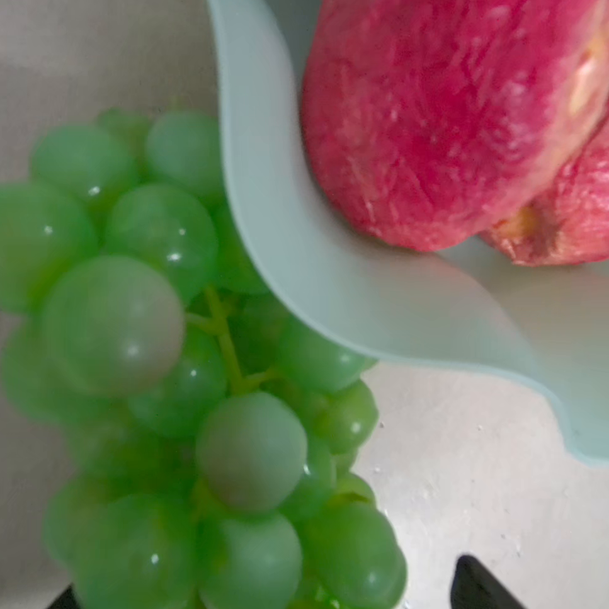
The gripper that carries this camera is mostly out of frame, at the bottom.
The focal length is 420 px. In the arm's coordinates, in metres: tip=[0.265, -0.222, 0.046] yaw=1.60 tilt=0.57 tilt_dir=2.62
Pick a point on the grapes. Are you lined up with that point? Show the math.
Grapes: at (124, 322)
Going straight down, the gripper lands at: (283, 585)
Offset right in the picture ~ -0.032 m
Offset up in the picture ~ 0.052 m
Picture right, in the arm's axes = (cos(yaw), sin(yaw)) = (cos(1.60), sin(1.60)) = (-0.029, 1.000)
Picture up, in the arm's axes = (-sin(yaw), cos(yaw)) = (-1.000, -0.029)
Move = offset right * picture right + offset up * picture up = -0.032 * (-0.029, 1.000) + 0.052 * (-1.000, -0.029) = (-0.051, -0.034) m
Target = tip + move = (0.265, -0.222) + (-0.051, -0.034) = (0.214, -0.256) m
Distance to move = sqrt((-0.051)**2 + (-0.034)**2) = 0.061 m
Lined up (within 0.02 m)? 0.061 >= 0.02, so no
